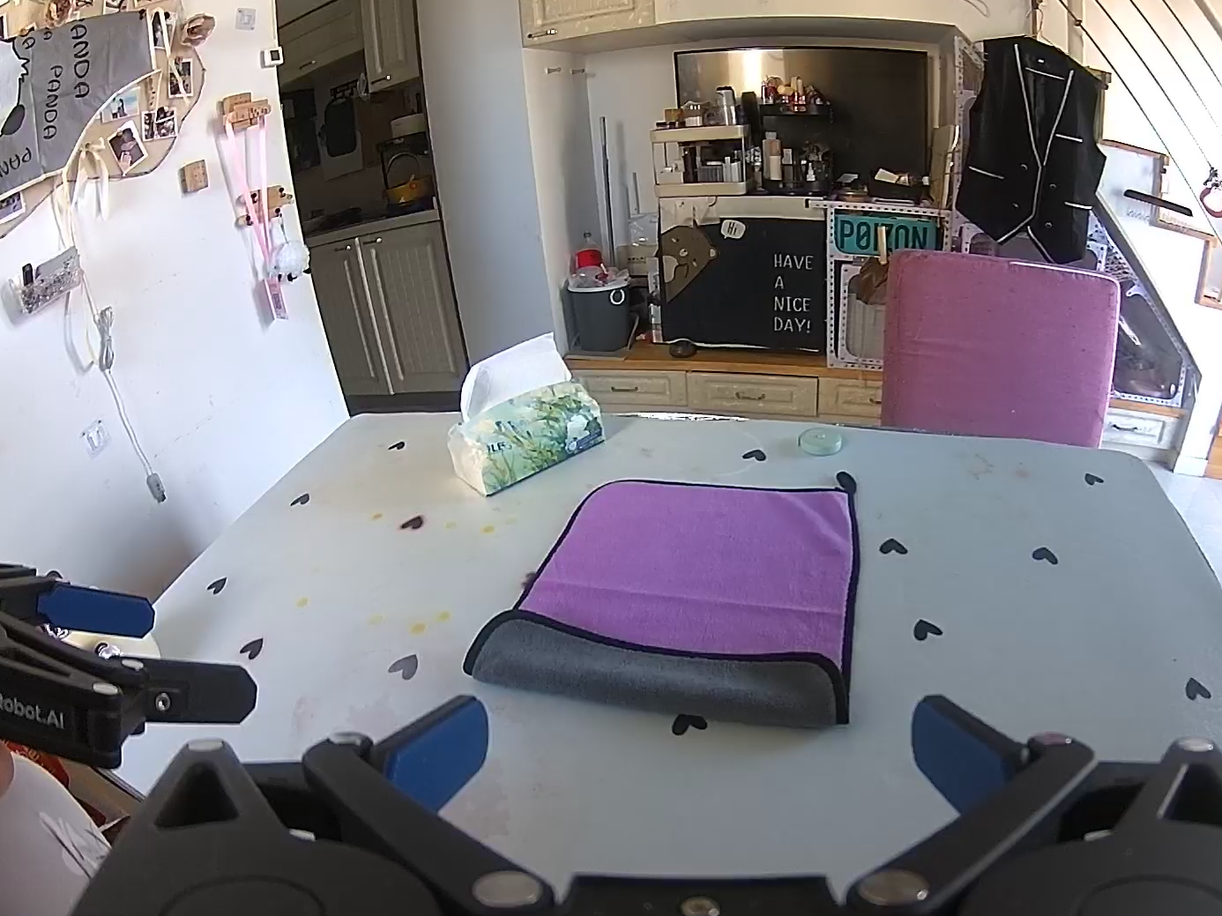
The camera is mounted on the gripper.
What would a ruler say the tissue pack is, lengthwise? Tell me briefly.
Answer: around 7.3 inches
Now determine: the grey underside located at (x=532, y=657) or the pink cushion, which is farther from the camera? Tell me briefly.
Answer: The pink cushion is further.
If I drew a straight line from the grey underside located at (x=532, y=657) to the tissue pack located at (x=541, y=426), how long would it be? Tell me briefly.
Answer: I'd say 13.3 inches.
